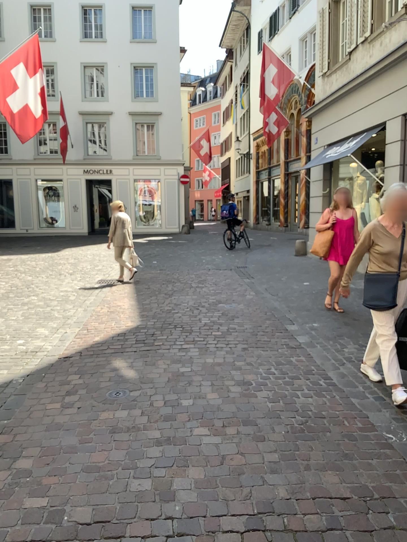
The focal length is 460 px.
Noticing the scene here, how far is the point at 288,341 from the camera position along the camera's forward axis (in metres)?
4.95

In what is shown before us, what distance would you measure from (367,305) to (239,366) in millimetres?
1289

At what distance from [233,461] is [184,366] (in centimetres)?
159

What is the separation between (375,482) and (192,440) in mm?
1087

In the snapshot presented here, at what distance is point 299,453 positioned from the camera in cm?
276

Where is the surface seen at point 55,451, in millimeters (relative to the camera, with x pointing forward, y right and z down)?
(2816, -922, 1124)

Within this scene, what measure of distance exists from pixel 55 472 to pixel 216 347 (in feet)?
7.78

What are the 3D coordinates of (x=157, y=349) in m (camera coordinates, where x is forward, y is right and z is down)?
(4.68, -0.49, 0.82)

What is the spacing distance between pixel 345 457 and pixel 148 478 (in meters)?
1.18

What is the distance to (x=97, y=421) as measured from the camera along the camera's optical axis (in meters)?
3.17

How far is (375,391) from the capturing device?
12.2 ft

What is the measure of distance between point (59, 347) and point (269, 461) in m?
2.89

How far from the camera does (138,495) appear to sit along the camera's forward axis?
7.76 ft

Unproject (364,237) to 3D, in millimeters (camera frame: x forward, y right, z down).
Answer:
(3684, 1296, -261)

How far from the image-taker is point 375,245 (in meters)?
3.61

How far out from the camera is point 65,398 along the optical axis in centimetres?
357

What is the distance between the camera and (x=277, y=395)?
357cm

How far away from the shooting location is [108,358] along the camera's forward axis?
14.6 ft
